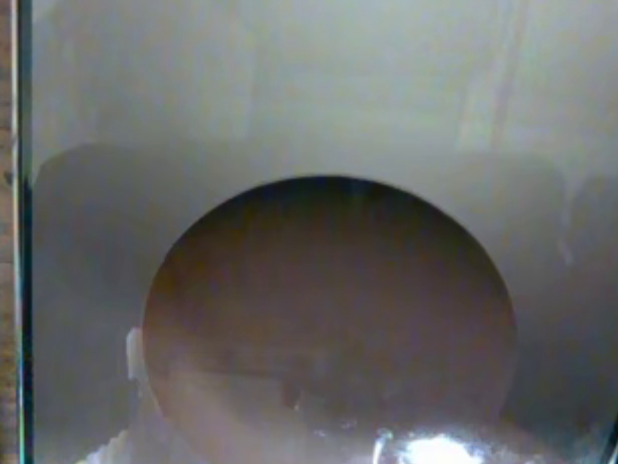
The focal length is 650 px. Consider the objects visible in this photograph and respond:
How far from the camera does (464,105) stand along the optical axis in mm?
72

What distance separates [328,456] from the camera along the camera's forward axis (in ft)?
0.30

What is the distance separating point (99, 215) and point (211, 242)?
1.4 cm

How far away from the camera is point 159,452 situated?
9.0 centimetres

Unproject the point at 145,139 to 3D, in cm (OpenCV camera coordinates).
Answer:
(-1.9, -1.1, 7.4)

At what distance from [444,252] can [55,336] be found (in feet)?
0.17

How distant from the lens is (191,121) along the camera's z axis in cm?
7.3

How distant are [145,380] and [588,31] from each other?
0.07 meters

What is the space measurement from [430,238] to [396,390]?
0.072 feet

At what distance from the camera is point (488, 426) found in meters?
0.09

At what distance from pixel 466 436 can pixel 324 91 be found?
51mm

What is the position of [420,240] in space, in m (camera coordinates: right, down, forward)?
(0.013, 0.001, 0.078)

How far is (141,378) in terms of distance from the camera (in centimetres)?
8.6

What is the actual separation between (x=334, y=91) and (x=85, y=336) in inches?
1.77

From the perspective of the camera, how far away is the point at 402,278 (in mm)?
80

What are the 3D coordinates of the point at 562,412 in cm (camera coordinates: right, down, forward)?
(3.4, 2.4, 8.8)

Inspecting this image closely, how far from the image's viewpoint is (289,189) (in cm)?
7.6

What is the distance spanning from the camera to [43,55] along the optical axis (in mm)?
71
